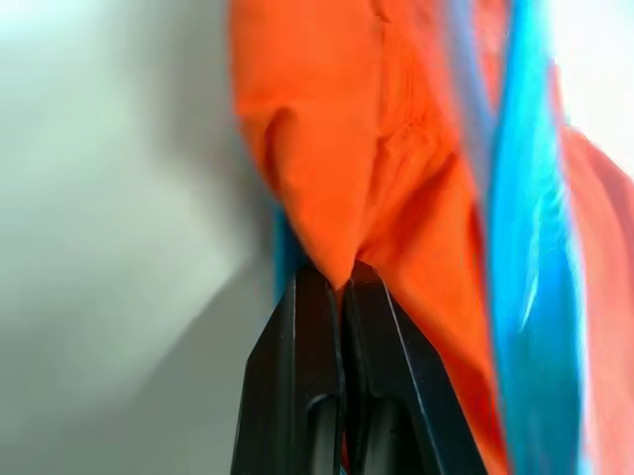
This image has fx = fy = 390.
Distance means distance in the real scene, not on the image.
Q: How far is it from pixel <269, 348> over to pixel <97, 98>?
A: It's about 2.8 in.
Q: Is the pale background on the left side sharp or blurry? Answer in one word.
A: Blurry
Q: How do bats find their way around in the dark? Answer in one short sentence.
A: Many bats use echolocation, making calls and listening for the echoes.
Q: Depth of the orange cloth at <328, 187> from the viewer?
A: I'd say 3.5 in.
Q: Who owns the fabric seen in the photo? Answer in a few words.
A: The photo can't tell.
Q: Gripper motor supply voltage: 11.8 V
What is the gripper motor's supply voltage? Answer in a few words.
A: 11.8 V
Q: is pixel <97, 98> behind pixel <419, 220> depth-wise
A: No.
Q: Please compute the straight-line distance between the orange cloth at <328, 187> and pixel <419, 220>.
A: Just about 1.4 in.
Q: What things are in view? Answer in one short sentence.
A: There is an orange cloth, a shiny blue strip, black gripper jaws and a pale surface.
